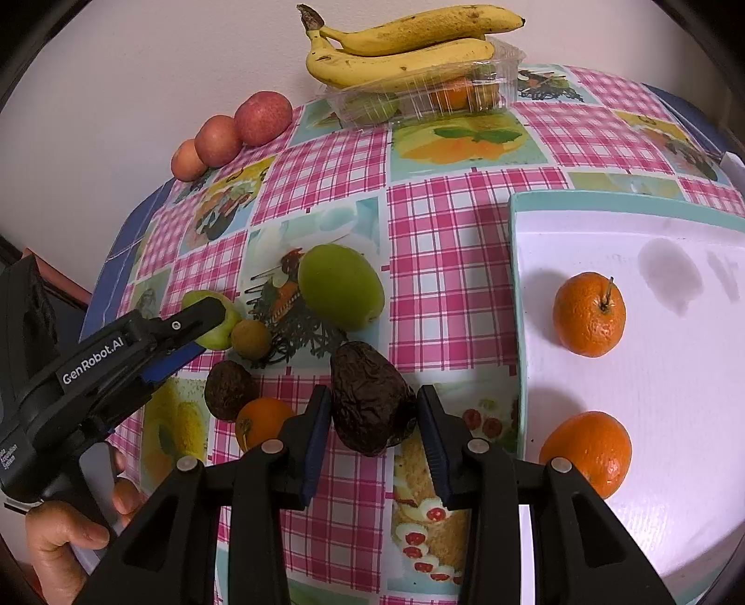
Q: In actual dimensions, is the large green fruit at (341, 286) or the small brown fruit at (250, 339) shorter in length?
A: small brown fruit
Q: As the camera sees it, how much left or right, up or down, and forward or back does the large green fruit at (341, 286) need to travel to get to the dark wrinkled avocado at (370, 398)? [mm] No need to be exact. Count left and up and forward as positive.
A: [-14, -45, -26]
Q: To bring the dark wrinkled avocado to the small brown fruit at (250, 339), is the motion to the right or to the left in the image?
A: left
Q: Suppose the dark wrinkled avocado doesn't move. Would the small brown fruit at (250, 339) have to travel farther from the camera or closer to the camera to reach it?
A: closer
